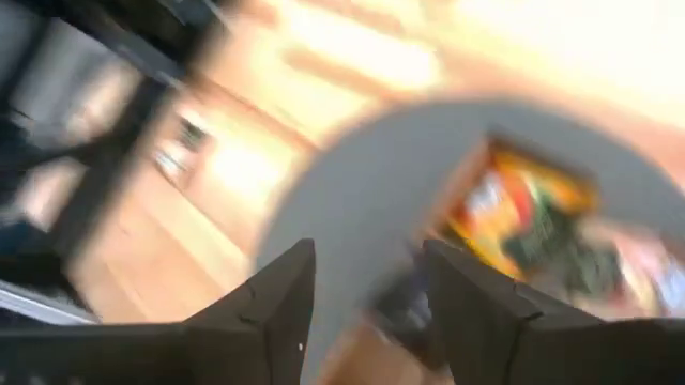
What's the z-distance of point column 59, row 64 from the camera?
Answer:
The camera depth at point column 59, row 64 is 60.7 centimeters.
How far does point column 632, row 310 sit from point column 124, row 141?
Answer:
The distance from point column 124, row 141 to point column 632, row 310 is 54.7 centimeters.
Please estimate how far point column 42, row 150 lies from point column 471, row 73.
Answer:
The distance of point column 42, row 150 from point column 471, row 73 is about 47.4 centimeters.
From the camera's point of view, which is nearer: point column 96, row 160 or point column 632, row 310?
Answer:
Of point column 96, row 160 and point column 632, row 310, the shallower in depth is point column 632, row 310.
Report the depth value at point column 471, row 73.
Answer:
Point column 471, row 73 has a depth from the camera of 31.2 centimeters.
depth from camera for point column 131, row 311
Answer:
From the viewpoint of this photo, point column 131, row 311 is 41.7 centimeters away.
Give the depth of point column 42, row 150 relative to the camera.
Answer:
Point column 42, row 150 appears at a camera distance of 39.7 centimeters.
